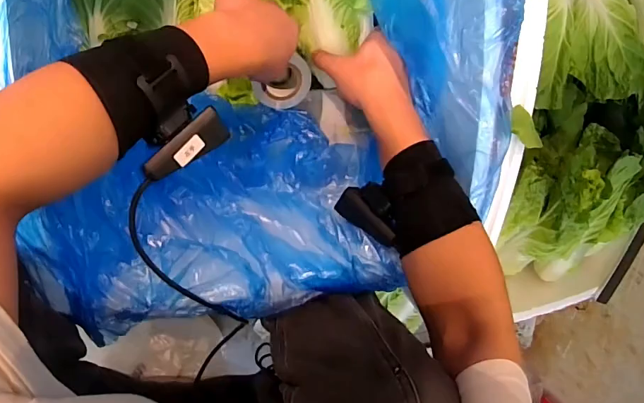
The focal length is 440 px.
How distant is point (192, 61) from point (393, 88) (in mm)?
209

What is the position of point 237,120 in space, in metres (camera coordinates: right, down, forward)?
(-0.089, -0.086, 0.447)

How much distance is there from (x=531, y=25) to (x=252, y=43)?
291 millimetres

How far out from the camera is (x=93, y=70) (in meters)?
0.235

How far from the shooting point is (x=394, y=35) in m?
0.419

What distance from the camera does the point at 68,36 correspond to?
0.362 metres

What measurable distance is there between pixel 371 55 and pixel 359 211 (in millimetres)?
157

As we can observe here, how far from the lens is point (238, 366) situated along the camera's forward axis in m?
0.671

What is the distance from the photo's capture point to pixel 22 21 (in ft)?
0.787

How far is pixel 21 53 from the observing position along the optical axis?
0.788 ft

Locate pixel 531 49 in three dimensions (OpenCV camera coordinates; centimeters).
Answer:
(22.6, -14.1, 39.5)

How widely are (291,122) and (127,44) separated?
25.0 cm

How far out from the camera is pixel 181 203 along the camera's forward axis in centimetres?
34.6

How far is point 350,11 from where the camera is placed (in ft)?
1.542

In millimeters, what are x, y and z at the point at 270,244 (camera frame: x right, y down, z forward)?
(-46, 39, 391)

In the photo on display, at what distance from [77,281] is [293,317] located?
208 mm

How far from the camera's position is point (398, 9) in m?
0.401
